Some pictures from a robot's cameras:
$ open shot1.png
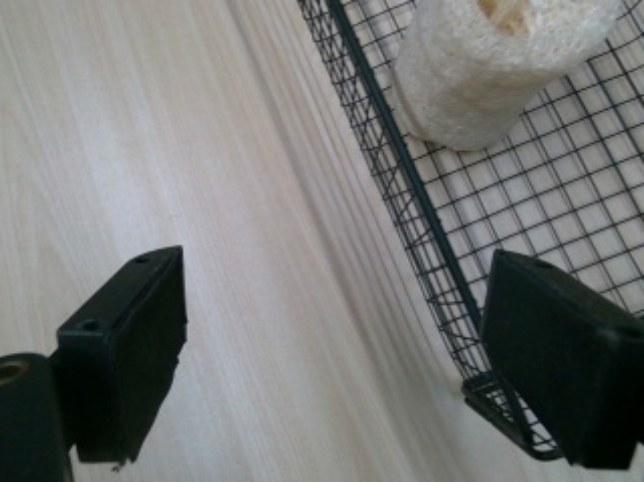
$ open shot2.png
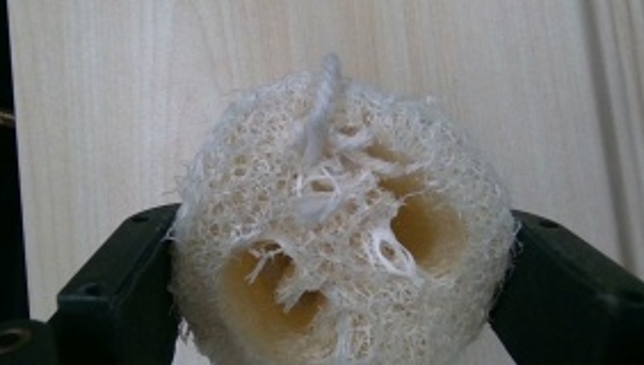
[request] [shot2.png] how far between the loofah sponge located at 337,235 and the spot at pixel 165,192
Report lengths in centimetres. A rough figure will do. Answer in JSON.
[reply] {"value_cm": 11}
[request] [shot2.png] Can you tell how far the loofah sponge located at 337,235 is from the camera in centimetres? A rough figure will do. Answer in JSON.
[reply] {"value_cm": 8}
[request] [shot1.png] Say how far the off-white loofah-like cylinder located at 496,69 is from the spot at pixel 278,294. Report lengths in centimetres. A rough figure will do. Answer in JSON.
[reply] {"value_cm": 13}
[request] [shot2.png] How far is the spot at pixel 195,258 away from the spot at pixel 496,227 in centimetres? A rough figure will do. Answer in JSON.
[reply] {"value_cm": 5}
